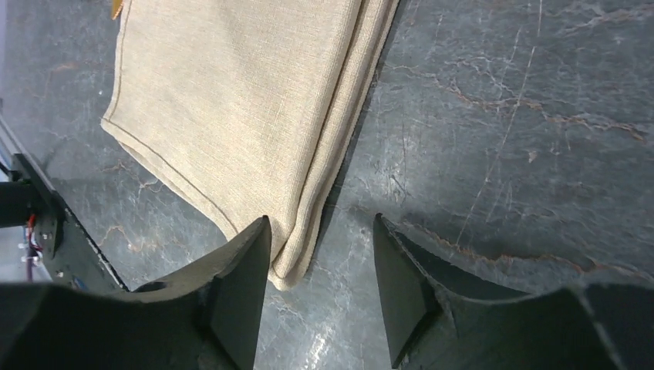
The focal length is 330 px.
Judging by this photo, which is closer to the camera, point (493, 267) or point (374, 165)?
point (493, 267)

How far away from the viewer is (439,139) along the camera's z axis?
145mm

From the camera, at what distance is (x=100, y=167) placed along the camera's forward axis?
1.154ft

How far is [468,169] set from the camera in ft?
0.46

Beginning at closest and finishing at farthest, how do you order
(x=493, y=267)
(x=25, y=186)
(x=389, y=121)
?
1. (x=493, y=267)
2. (x=389, y=121)
3. (x=25, y=186)

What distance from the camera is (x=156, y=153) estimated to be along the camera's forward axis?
0.28 m

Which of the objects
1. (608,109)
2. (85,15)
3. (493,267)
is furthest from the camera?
(85,15)

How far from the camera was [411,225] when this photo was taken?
0.15 meters

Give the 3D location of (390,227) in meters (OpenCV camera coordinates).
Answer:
(0.025, 0.016, 0.127)

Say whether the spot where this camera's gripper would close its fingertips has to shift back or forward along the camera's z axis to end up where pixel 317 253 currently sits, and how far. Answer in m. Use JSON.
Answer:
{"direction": "forward", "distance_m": 0.039}

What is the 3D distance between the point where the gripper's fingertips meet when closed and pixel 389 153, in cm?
4.7

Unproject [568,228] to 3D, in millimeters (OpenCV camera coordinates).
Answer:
(89, 15, 120)

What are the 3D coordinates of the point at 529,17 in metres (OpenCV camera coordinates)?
(0.076, -0.063, 0.124)

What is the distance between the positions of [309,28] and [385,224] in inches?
4.59

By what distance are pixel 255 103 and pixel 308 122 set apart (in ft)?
0.18

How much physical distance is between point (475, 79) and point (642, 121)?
5.5 cm

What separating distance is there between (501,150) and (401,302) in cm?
7.6

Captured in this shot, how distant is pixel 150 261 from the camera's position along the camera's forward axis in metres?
0.30

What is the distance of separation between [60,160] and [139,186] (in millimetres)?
207

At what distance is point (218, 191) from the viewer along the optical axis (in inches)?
9.24

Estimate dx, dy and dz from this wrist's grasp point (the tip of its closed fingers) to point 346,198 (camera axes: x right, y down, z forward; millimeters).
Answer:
(13, -10, 25)

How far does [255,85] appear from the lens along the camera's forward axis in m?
0.21

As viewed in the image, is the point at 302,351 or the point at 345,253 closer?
the point at 345,253

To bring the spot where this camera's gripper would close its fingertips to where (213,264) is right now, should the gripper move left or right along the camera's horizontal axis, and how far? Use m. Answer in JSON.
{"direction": "left", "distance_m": 0.029}

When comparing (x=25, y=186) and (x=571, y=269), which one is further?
(x=25, y=186)

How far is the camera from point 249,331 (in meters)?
0.11
